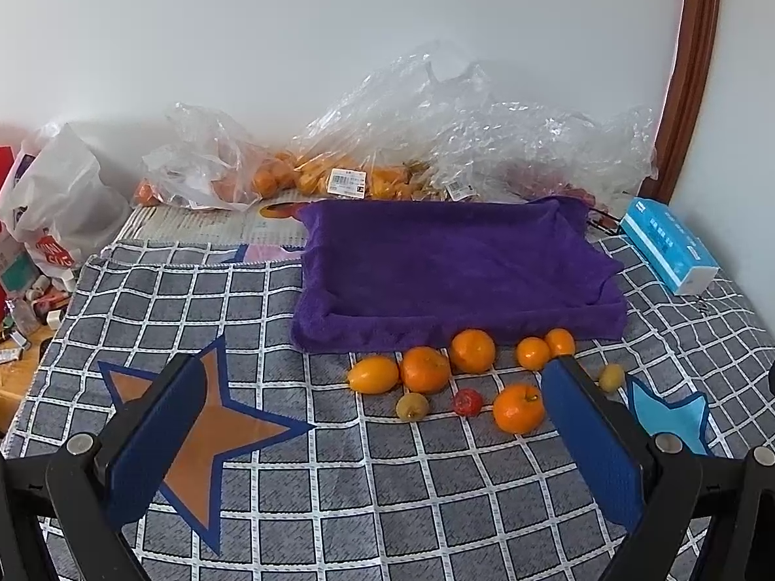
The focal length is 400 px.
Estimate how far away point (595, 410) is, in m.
0.078
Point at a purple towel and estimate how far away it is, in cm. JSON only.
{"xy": [394, 277], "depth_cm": 43.8}
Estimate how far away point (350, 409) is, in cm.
30.4
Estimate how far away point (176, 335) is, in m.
0.345
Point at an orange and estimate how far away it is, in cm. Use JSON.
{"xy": [471, 350], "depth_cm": 33.1}
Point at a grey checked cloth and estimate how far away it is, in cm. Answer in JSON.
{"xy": [488, 527], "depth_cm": 22.0}
